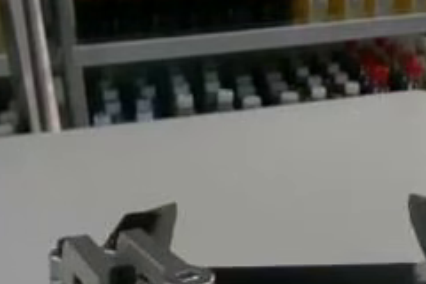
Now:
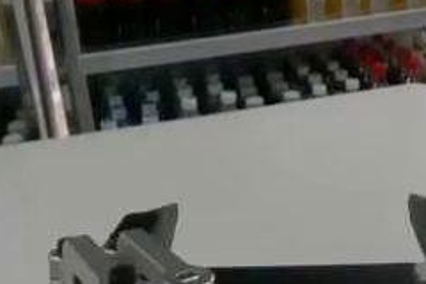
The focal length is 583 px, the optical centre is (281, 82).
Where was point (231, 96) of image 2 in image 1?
[228, 95]
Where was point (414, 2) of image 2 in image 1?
[418, 6]
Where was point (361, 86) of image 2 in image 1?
[361, 90]
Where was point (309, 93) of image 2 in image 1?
[308, 95]
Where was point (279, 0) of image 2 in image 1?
out of view
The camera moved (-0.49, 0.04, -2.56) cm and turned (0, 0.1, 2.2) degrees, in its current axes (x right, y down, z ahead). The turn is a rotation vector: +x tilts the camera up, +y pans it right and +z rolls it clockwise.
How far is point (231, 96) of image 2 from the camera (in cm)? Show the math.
Same point in image 1: (228, 95)
Lens distortion: small
With the camera's turn undone = (228, 95) rotated by (0, -0.1, -2.2) degrees = (228, 97)
Disparity in x = 228 - 231 = -3 px, too small to triangulate
Estimated depth ≈ 121.5 cm
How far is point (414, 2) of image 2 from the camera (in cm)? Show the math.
Same point in image 1: (418, 6)
Lens distortion: small
With the camera's turn undone = (418, 6) rotated by (0, -0.1, -2.2) degrees = (414, 1)
Disparity in y = 1 - 2 = -1 px, too small to triangulate
Estimated depth ≈ 125.9 cm
